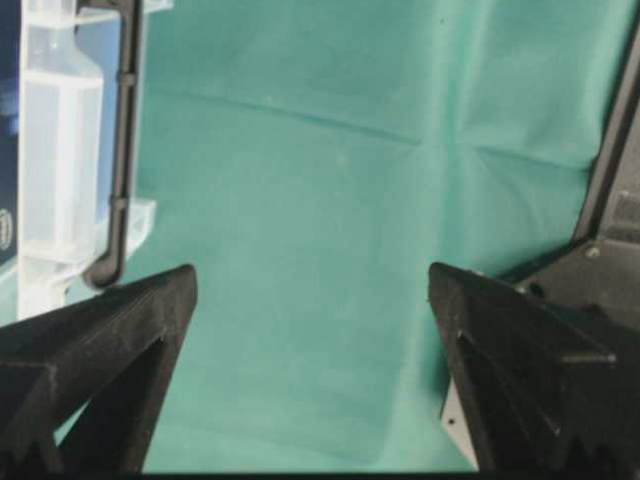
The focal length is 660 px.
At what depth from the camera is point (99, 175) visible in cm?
29.3

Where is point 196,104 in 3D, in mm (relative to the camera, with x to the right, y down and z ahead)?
(-76, -84, 404)

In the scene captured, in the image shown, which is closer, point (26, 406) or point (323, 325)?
point (26, 406)

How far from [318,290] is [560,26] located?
0.22 metres

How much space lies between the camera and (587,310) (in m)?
0.40

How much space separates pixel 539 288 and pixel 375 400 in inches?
5.55

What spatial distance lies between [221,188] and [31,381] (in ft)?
1.12

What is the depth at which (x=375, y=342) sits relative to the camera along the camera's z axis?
0.45 metres

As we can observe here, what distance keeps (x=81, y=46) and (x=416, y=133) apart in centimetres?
20.8

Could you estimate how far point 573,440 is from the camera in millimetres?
84

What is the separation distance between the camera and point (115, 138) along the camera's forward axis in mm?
306

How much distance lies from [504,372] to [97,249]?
0.24 meters

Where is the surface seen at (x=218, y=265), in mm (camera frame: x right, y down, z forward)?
(-68, 17, 437)

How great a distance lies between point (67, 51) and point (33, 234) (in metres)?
0.07

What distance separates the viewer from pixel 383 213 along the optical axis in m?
0.42

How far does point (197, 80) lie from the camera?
40.0 cm

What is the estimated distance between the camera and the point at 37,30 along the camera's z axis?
9.18 inches

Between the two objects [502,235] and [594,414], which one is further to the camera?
[502,235]

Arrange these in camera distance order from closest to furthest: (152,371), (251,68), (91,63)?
1. (152,371)
2. (91,63)
3. (251,68)

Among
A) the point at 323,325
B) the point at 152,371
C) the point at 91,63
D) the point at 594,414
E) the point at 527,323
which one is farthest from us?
the point at 323,325

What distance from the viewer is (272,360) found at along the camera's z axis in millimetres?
458

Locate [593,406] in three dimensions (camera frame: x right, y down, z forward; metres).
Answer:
(0.033, 0.020, 0.079)

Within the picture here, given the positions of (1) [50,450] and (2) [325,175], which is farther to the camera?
(2) [325,175]
